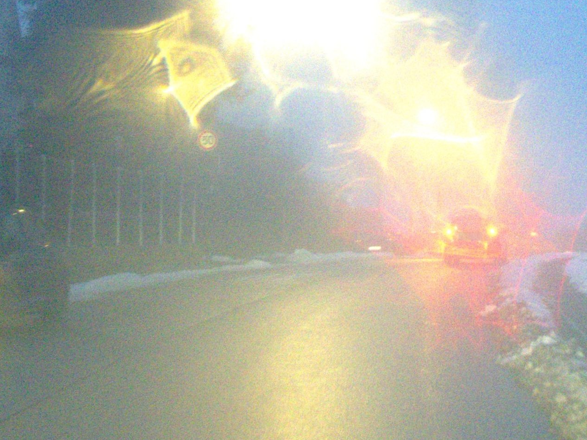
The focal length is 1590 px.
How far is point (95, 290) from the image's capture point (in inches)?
1093

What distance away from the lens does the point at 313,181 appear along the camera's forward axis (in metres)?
65.0

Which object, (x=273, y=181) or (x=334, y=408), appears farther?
(x=273, y=181)

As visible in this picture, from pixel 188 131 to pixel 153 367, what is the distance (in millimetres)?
31241

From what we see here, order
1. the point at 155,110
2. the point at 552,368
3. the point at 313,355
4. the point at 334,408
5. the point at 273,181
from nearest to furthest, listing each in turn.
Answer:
the point at 334,408 < the point at 552,368 < the point at 313,355 < the point at 155,110 < the point at 273,181

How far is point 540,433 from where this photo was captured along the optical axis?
33.7 feet

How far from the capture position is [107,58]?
139 feet

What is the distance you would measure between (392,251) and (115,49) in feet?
93.2

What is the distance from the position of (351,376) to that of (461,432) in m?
3.29

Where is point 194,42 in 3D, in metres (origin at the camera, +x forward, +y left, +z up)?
(43.48, 2.71, 4.85)

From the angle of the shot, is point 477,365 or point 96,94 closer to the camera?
point 477,365

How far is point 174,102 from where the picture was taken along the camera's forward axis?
42.3m

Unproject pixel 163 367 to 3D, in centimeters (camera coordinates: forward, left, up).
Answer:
(1426, 117, -132)

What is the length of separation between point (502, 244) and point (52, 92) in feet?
45.5

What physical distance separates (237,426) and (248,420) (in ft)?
0.60

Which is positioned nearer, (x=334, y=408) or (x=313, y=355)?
(x=334, y=408)

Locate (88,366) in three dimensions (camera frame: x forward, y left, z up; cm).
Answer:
(1420, 184, -131)

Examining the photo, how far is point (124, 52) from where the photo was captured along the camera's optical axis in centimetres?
4240

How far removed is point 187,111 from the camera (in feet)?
149

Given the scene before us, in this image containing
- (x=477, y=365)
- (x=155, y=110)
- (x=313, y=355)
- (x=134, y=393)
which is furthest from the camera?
(x=155, y=110)

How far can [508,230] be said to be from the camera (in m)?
46.8

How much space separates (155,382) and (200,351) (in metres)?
2.84

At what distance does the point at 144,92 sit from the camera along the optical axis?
42.3 m
